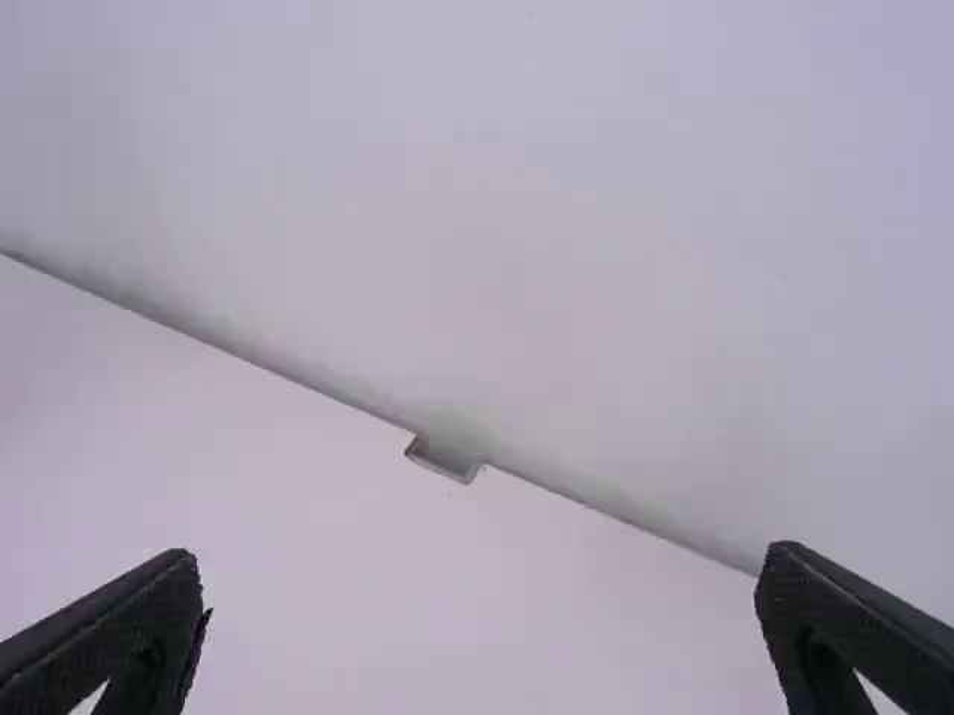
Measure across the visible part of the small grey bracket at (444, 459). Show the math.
True size ≈ 6.4 cm
Opposite edges: (410, 445), (476, 473)
Size in pixels = √((476 - 410)² + (473 - 445)²) = 72 px
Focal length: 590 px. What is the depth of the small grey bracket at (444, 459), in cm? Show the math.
Distance from the camera = focal length × true size / size in pixels = 590 × 6.4 / 72 = 52.4 cm
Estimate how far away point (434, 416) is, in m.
0.55
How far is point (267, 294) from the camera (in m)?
0.56
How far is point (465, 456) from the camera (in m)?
0.53
